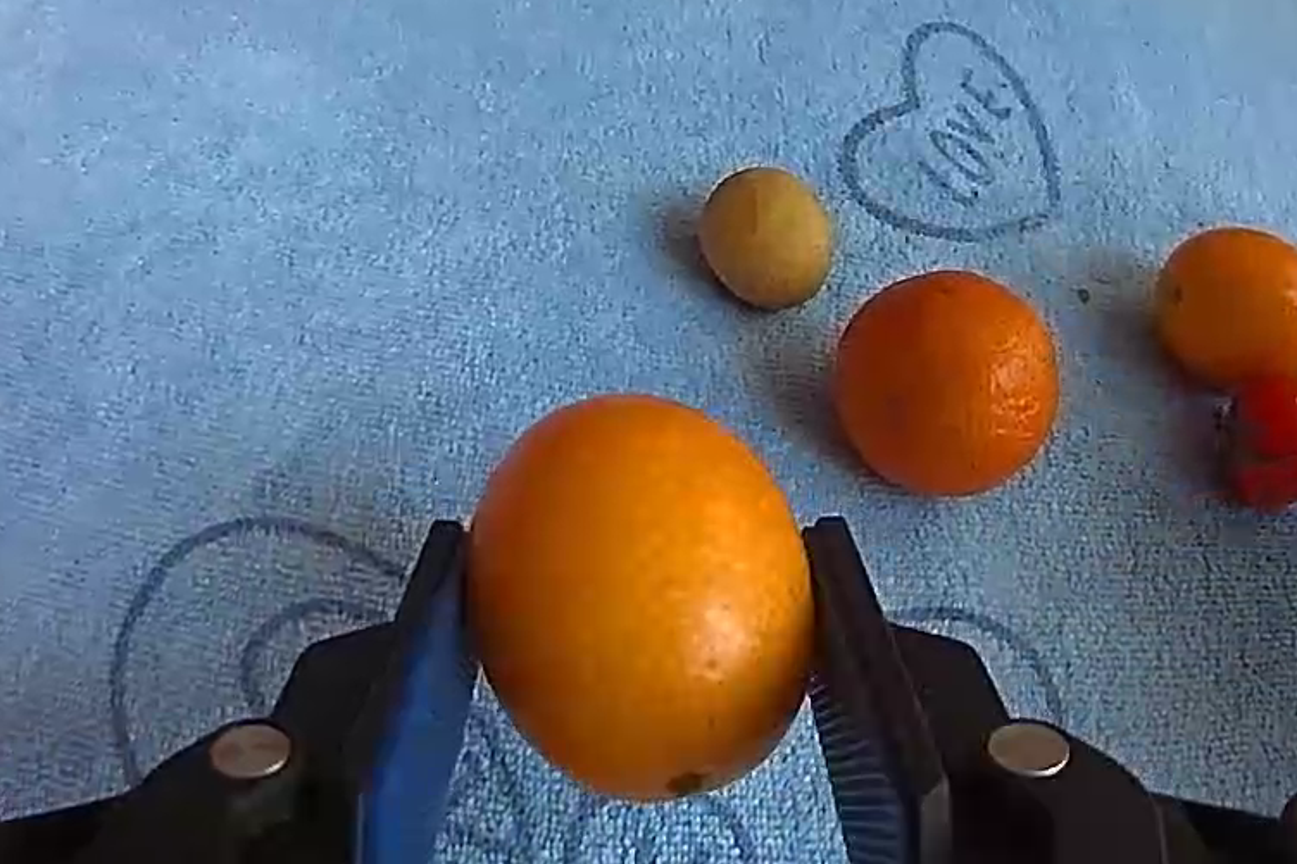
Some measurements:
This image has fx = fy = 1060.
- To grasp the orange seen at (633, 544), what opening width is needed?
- around 3cm
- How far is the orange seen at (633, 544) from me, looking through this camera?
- around 10cm
